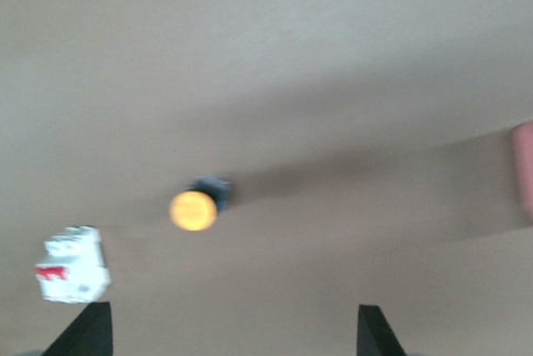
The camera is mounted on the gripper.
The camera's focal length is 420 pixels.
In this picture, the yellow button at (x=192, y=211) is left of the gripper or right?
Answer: left
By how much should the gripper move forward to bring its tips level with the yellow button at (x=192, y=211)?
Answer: 23.8 cm
